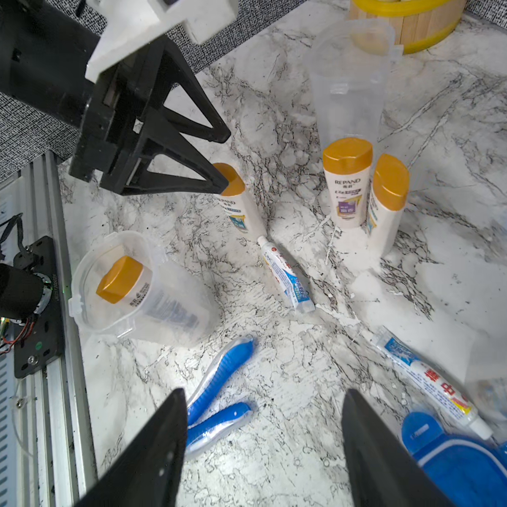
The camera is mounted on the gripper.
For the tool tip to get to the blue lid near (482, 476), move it 174 mm to the right, 169 mm down and 66 mm forward.
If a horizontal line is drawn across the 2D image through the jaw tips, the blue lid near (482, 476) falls below it.
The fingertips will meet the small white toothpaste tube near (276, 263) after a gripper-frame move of 11 mm to the right, 78 mm down and 229 mm forward.
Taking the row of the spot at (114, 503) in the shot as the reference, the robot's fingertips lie above it.
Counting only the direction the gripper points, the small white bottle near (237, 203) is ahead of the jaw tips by 218 mm.
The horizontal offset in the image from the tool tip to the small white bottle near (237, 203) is 31 mm to the left.
